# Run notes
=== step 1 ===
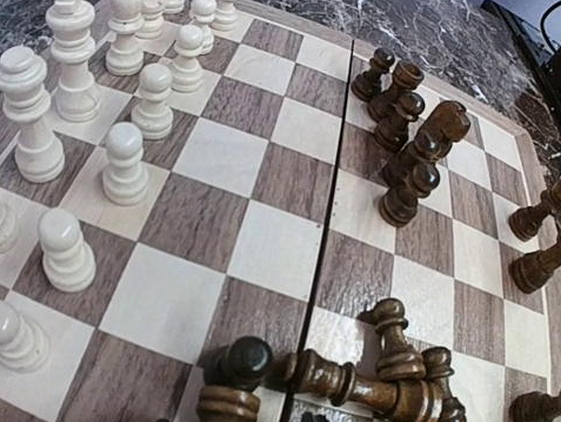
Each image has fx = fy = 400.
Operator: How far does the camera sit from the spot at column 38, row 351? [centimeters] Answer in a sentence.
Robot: From where the picture was taken, the spot at column 38, row 351 is about 8.7 centimeters away.
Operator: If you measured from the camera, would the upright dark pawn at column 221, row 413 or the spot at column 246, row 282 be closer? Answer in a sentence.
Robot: In this photo, of the upright dark pawn at column 221, row 413 and the spot at column 246, row 282, the one closer to the camera is the upright dark pawn at column 221, row 413.
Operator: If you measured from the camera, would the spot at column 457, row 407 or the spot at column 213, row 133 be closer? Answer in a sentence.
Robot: For the spot at column 457, row 407 versus the spot at column 213, row 133, closer to the camera is the spot at column 457, row 407.
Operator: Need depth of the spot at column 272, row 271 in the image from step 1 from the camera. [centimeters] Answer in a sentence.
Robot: The spot at column 272, row 271 in the image from step 1 sits 12.9 centimeters from the camera.
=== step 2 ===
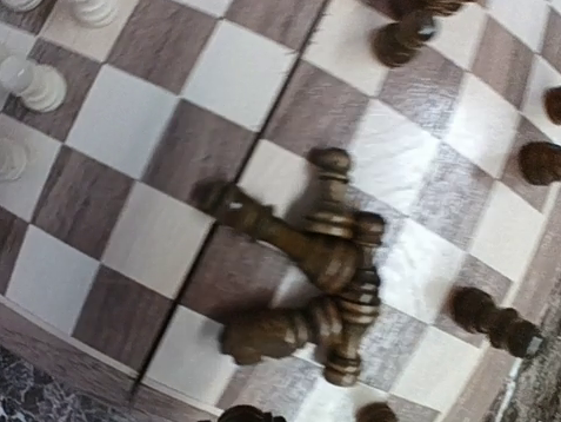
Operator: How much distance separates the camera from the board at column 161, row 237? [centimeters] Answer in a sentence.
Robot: The depth at the board at column 161, row 237 is 12.7 centimeters.
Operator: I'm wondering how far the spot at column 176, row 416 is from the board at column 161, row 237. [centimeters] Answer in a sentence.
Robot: In the real scene, the board at column 161, row 237 and the spot at column 176, row 416 are separated by 6.7 centimeters, point to point.
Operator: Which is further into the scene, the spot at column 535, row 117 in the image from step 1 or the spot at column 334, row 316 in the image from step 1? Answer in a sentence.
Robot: As for the spot at column 535, row 117 in the image from step 1 and the spot at column 334, row 316 in the image from step 1, the farther away is the spot at column 535, row 117 in the image from step 1.
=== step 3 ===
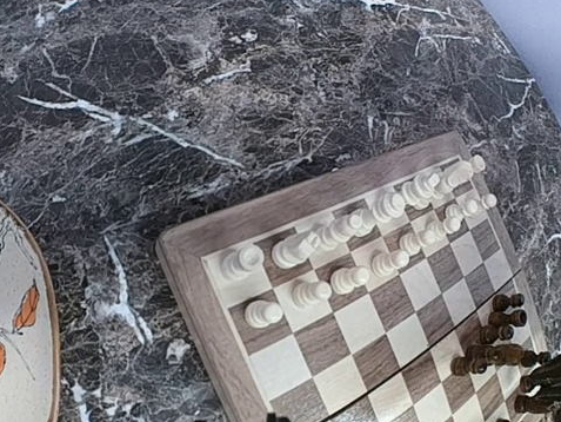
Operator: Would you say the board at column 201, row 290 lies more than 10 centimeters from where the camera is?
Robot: yes
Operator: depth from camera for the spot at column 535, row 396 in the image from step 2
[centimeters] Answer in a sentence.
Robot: The distance between the lens and the spot at column 535, row 396 in the image from step 2 is 18.4 centimeters.
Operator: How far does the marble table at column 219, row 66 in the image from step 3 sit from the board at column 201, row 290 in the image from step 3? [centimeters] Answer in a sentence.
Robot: The actual distance between the board at column 201, row 290 in the image from step 3 and the marble table at column 219, row 66 in the image from step 3 is close to 18.0 centimeters.
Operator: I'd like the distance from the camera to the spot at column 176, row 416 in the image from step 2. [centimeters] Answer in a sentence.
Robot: The camera is separated from the spot at column 176, row 416 in the image from step 2 by 13.2 centimeters.
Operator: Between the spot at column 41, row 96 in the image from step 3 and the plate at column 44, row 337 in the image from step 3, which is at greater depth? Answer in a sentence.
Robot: Seen from the camera, of the spot at column 41, row 96 in the image from step 3 and the plate at column 44, row 337 in the image from step 3 the further one is the spot at column 41, row 96 in the image from step 3.
